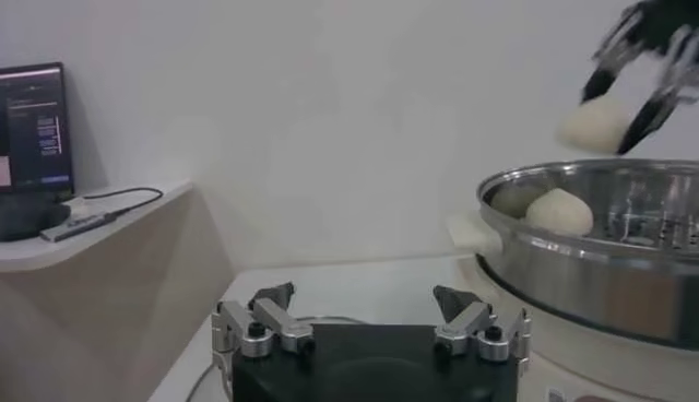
So is the held baozi at pixel x=594, y=125 further from the camera than 50 cm, would you say? Write 1 for yes and 0 for no. Answer: 0
How far into the scene is the steamer at pixel x=590, y=279, counting from the camera? Reply in plain English. Answer: The steamer at pixel x=590, y=279 has a depth from the camera of 27.4 cm.
does point x=264, y=246 exceed 50 cm in distance from the camera
Write 1 for yes and 0 for no. Answer: 1
Distance from camera to point x=151, y=377 minus distance to point x=2, y=189: what is it? Reply in plain English. Answer: With point x=2, y=189 set to zero depth, point x=151, y=377 sits at 16.2 cm.
Please tell me the depth of point x=143, y=224 as seen from the camera. Reply in plain English. Answer: Point x=143, y=224 has a depth from the camera of 77.8 cm.
